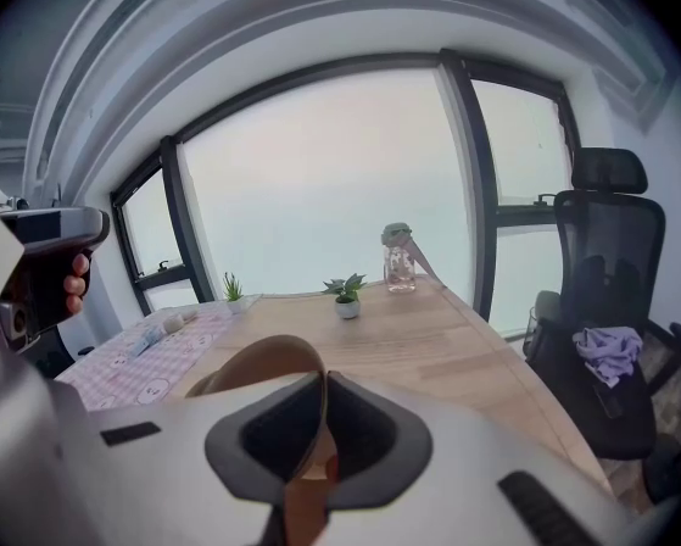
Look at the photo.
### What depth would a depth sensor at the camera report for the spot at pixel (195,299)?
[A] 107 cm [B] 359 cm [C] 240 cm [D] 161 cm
[A] 107 cm

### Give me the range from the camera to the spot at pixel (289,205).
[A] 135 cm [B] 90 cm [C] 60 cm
[B] 90 cm

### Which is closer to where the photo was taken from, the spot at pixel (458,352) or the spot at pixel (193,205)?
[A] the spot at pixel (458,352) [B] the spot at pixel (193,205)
[A] the spot at pixel (458,352)

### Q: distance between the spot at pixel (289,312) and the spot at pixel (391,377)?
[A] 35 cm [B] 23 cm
[A] 35 cm

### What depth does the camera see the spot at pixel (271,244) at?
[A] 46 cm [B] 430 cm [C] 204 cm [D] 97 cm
[D] 97 cm

